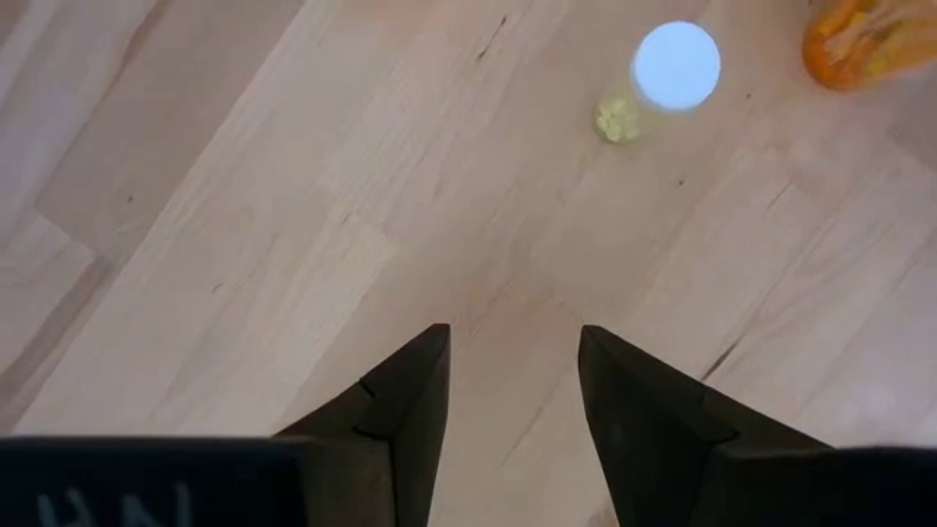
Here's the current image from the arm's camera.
Question: Going straight to the orange bottle at pixel [870, 38] from the small yellow-green bottle at pixel [675, 68], does the wrist move toward the image's left or right side?
(1) left
(2) right
Answer: 2

Question: Counting objects from the left edge of the photo, would the orange bottle at pixel [870, 38] be counted before the small yellow-green bottle at pixel [675, 68]?
(1) no
(2) yes
Answer: 1

